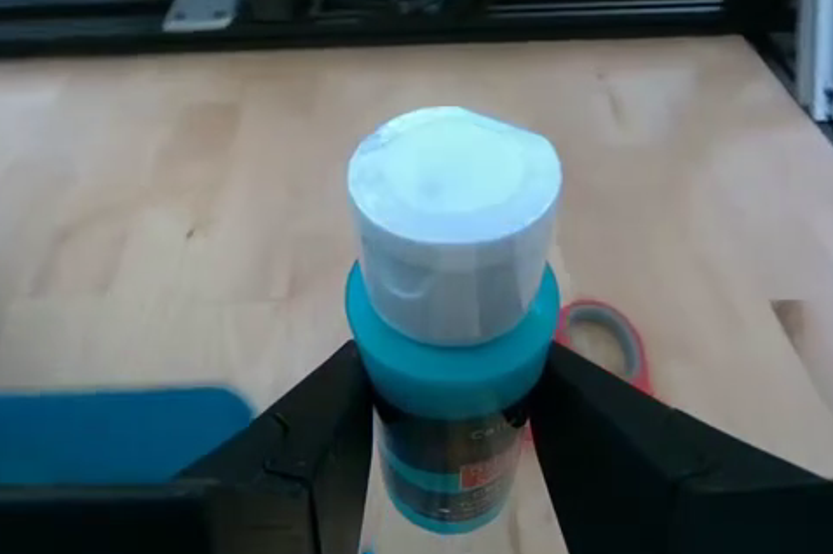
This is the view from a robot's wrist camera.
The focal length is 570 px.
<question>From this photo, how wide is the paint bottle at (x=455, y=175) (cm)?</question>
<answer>2.9cm</answer>
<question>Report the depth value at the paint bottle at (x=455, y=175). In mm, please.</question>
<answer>67mm</answer>
